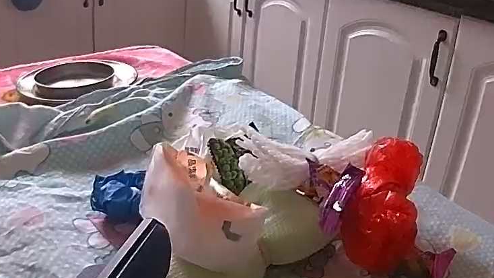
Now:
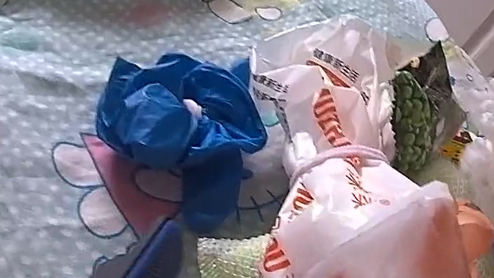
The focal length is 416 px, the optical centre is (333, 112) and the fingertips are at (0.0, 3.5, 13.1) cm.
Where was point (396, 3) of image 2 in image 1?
[270, 119]
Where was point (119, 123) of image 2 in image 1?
[99, 196]
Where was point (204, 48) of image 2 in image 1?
[142, 169]
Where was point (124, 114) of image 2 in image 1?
[100, 192]
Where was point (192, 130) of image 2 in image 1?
[133, 196]
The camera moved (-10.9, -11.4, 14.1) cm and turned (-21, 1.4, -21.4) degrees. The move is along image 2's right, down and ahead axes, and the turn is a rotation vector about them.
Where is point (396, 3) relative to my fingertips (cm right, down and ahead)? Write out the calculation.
In image 1: (270, 119)
Lens distortion: small
Corrected for the turn = (270, 119) rotated by (21, -1.4, 21.4) degrees = (286, -65)
Disparity in x = 286 − 396 = -110 px
Pixels from centre = 286 − 333 = -47 px
Depth = (focal length × move right − pixels from centre × move ahead) / disparity = (416 × (-10.9) − (-47) × 14.1) / (-110) = (-4534.4 − (-662.7)) / (-110) = -3871.7 / (-110) = 35.2 cm
Right of the camera ≈ 5.5 cm
Down from the camera ≈ -9.6 cm
Offset = (right, down, depth) − fingertips = (5.5, -9.6, 35.2) − (0.0, 3.5, 13.1) = (5.5, -13.1, 22.1) cm
Between the fingers? no
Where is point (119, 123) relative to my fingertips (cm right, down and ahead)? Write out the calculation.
In image 1: (99, 196)
Lens distortion: large, but it mostly cancels out here
Corrected for the turn = (99, 196) rotated by (21, -1.4, 21.4) degrees = (91, -53)
Disparity in y = -53 − 123 = -176 px
Pixels from centre = -53 − 112 = -165 px
Depth = (focal length × move down − pixels from centre × move ahead) / disparity = (416 × (-11.4) − (-165) × 14.1) / (-176) = (-4742.4 − (-2326.5)) / (-176) = -2415.9 / (-176) = 13.7 cm
Right of the camera ≈ -7.8 cm
Down from the camera ≈ 0.4 cm
Offset = (right, down, depth) − fingertips = (-7.8, 0.4, 13.7) − (0.0, 3.5, 13.1) = (-7.8, -3.1, 0.6) cm
Between the fingers? no
